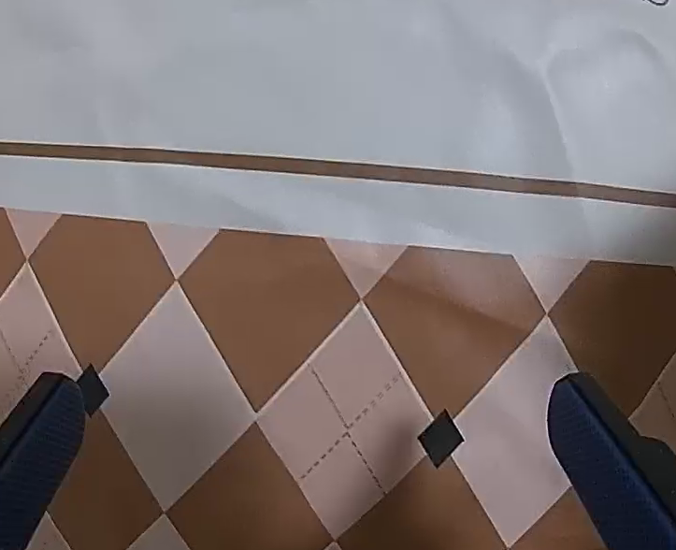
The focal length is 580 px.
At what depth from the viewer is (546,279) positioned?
0.597ft

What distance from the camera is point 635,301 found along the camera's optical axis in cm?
18.0

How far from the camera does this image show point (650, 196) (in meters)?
0.179

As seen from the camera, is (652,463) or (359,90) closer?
(652,463)

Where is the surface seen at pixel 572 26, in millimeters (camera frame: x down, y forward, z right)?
(-86, 179, 85)

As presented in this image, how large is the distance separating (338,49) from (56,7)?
0.116 meters

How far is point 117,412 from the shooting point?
191mm

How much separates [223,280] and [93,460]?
0.086 m

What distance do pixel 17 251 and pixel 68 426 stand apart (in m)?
0.116

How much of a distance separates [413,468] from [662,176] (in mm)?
132

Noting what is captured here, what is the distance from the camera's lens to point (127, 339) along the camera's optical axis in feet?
0.625

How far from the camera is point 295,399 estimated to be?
0.187 meters

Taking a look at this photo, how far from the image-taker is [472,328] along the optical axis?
184 millimetres

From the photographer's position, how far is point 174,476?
19.0cm

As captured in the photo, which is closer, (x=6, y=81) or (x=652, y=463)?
(x=652, y=463)

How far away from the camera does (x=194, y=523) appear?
190 millimetres

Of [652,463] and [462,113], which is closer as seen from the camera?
[652,463]

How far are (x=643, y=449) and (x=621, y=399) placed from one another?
10.7 centimetres

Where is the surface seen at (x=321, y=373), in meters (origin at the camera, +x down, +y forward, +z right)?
(0.032, 0.187, -0.005)

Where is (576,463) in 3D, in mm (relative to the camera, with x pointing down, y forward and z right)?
(39, 105, 48)

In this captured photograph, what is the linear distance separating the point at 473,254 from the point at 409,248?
0.021 m
